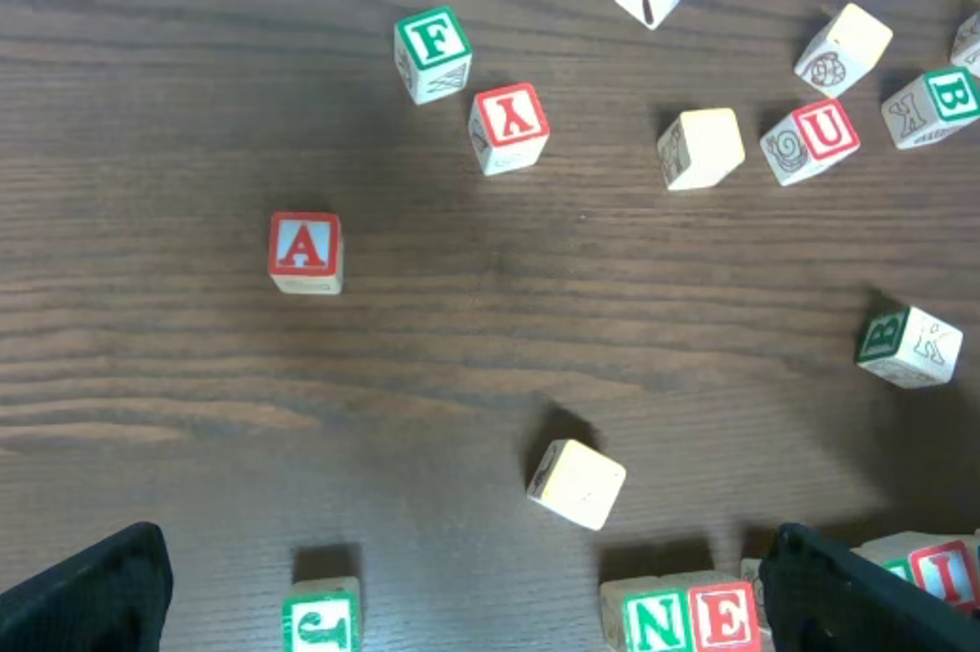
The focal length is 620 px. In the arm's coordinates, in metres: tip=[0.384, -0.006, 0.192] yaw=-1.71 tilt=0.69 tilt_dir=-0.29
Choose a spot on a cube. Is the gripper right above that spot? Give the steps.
Cube: at (304, 251)
Where the gripper would land: (403, 506)
Offset right in the picture ≈ -0.049 m
Offset up in the picture ≈ 0.111 m
Picture right, in the arm's axes = (cos(yaw), sin(yaw)) = (cos(-1.71), sin(-1.71)) = (-0.139, -0.990)
Picture up, in the arm's axes = (-sin(yaw), cos(yaw)) = (0.990, -0.139)
Move = offset right × picture right + offset up × picture up = -0.049 × (-0.139, -0.990) + 0.111 × (0.990, -0.139) = (0.117, 0.033) m
Goal = tip + move = (0.384, -0.006) + (0.117, 0.033) = (0.501, 0.027) m
Distance to move = √(0.117² + 0.033²) = 0.122 m
Lined up (within 0.02 m)? 0.122 ≥ 0.02, so no
